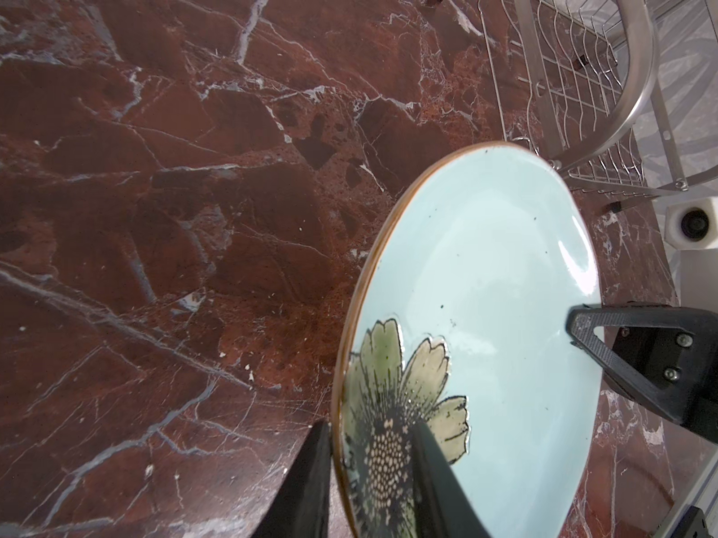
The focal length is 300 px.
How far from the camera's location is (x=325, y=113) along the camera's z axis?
236 millimetres

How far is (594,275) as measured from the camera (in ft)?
0.622

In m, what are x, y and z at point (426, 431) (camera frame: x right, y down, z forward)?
(0.020, 0.044, 0.087)

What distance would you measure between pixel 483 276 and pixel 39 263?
0.218 metres

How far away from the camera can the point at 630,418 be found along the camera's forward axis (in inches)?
14.53

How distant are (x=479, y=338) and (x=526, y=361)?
0.149ft

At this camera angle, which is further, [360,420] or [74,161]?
[74,161]

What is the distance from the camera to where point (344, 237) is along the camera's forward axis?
226mm

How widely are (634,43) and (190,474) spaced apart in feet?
1.136

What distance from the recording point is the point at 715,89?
484 millimetres

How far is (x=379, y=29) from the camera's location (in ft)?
0.908

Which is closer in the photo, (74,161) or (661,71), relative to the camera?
(74,161)

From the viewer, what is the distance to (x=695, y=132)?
0.511 meters

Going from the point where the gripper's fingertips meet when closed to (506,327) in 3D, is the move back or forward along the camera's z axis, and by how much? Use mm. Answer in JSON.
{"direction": "forward", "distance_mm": 76}

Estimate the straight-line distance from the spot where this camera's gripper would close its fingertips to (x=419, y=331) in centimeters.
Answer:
5.0

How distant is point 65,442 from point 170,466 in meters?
0.045

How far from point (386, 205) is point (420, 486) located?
0.665 ft

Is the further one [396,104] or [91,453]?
[396,104]

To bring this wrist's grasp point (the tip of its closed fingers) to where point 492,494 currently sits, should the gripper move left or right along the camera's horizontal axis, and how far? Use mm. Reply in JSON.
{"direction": "right", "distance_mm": 66}

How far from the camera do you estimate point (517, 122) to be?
14.16 inches

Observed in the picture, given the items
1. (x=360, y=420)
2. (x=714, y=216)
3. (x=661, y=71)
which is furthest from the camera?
(x=661, y=71)

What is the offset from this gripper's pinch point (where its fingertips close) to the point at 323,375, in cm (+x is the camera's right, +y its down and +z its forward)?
(-2.8, 1.6, 10.7)

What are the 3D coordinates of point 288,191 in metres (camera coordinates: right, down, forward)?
(-0.048, -0.051, 0.212)

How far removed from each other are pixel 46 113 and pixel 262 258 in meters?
0.123

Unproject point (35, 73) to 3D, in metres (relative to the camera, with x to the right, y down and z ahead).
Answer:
(-0.164, -0.093, 0.162)

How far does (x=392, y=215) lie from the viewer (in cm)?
10.7

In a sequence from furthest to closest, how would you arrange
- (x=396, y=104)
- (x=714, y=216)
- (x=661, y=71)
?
(x=661, y=71) > (x=396, y=104) > (x=714, y=216)
